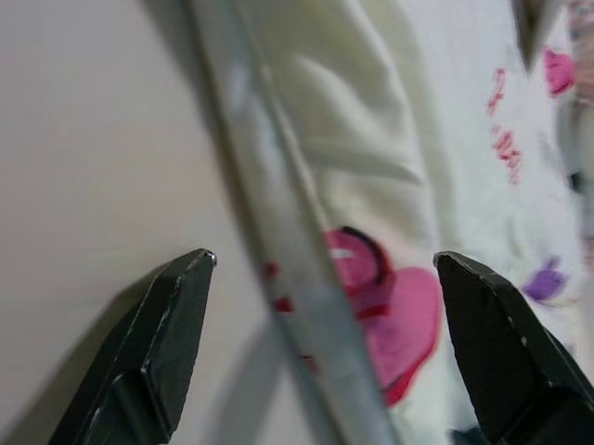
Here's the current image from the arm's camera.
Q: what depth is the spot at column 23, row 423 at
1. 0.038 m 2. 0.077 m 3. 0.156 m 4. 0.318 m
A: 2.
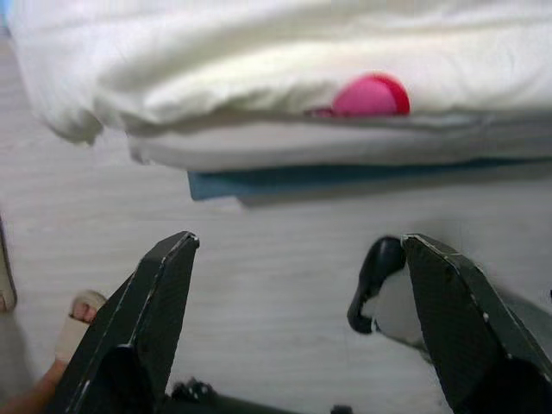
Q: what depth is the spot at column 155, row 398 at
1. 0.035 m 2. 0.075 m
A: 2.
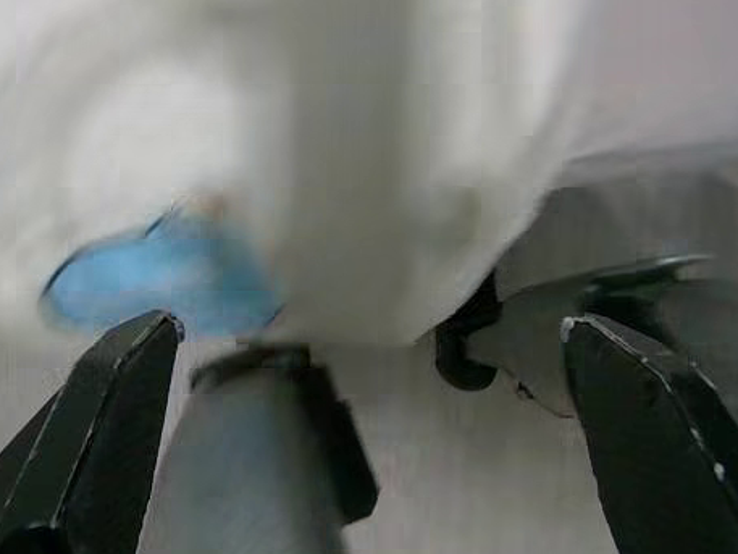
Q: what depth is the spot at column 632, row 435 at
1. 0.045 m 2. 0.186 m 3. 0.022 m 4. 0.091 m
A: 4.
